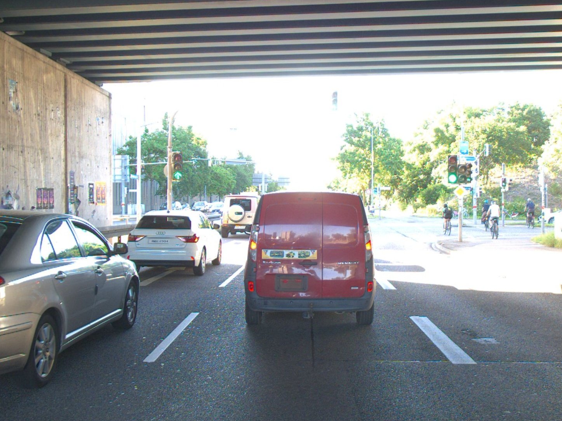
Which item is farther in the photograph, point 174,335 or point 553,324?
point 553,324

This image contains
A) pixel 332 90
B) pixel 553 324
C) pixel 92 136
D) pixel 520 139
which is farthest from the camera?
pixel 520 139

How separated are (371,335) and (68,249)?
3676 mm

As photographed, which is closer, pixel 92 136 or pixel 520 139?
pixel 92 136

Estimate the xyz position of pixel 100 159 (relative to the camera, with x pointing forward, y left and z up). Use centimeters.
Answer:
(1917, 540, 145)

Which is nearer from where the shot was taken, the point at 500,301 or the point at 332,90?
the point at 500,301

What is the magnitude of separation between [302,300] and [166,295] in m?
4.09

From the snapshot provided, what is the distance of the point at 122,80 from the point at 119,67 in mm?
2137

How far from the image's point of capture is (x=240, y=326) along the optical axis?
27.5 feet

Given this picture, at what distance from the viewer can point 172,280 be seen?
13.3 metres

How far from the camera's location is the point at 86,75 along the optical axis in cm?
1895

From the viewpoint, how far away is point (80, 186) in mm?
17617

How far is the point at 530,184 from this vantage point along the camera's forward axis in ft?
221

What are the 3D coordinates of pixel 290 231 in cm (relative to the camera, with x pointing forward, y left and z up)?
(783, -12, -25)

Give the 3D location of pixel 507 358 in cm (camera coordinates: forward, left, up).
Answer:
(655, -242, -151)

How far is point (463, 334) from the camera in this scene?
7721 millimetres

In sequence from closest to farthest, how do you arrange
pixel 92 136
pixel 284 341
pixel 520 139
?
pixel 284 341, pixel 92 136, pixel 520 139

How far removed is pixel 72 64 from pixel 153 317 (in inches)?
446

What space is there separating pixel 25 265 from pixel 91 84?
14.1 m

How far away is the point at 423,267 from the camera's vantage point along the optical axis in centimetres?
1636

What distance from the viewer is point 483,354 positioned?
6.68 meters

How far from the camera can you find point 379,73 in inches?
723

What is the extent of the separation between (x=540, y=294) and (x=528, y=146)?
2526 inches
